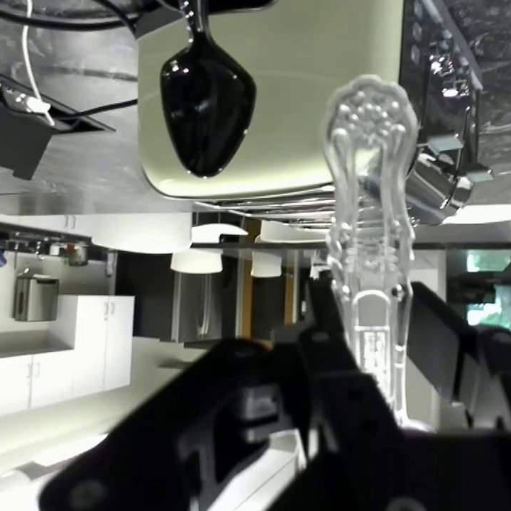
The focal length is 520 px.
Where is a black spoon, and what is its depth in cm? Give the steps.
Position in the image: (206, 82)
Edges: (161, 88), (255, 88)
Apparent size = 255 - 161 = 94 px
Actual size ≈ 5.2 cm
Distance from the camera = focal length * actual size / apparent size = 520 * 5.2 / 94 = 28.8 cm
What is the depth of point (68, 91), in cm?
67.4
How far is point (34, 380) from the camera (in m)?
4.24
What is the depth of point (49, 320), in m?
4.57
